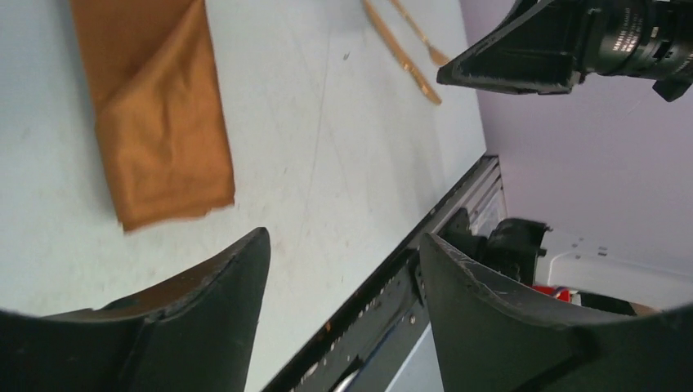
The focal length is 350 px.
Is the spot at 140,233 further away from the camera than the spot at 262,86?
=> No
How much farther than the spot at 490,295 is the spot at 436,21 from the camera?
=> 48.8 centimeters
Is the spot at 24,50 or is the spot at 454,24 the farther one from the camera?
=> The spot at 454,24
